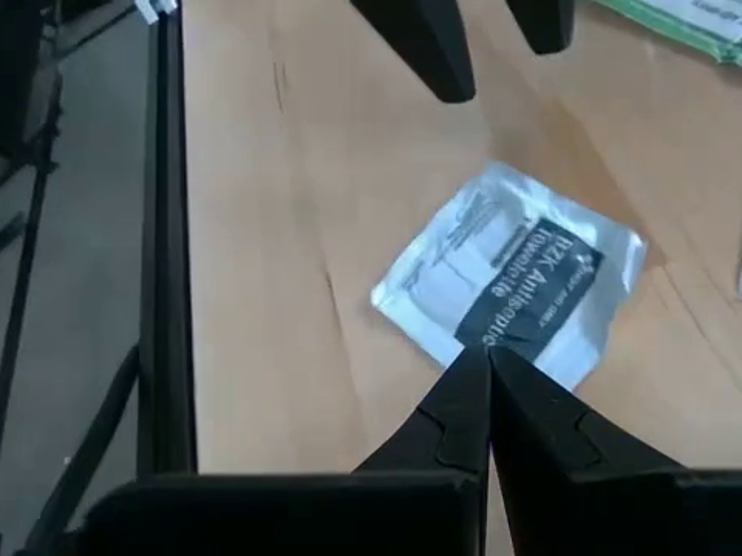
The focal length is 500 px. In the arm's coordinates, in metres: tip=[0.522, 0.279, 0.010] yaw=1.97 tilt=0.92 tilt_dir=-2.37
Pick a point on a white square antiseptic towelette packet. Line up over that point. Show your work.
White square antiseptic towelette packet: pixel (517, 275)
Going straight down, the gripper lands at: (502, 369)
Offset right in the image ≈ 0.006 m
Offset up in the image ≈ 0.020 m
Image right, in the arm's axes = (cos(yaw), sin(yaw)) = (cos(1.97), sin(1.97)) = (-0.389, 0.921)
Image up, in the arm's axes = (-sin(yaw), cos(yaw)) = (-0.921, -0.389)
Move = offset right × image right + offset up × image up = 0.006 × (-0.389, 0.921) + 0.020 × (-0.921, -0.389) = (-0.021, -0.002) m
Target = tip + move = (0.522, 0.279) + (-0.021, -0.002) = (0.501, 0.277) m
Distance to move = √((-0.021)² + (-0.002)²) = 0.021 m
Lined up before moving (within 0.02 m)? 0.021 ≥ 0.02, so no
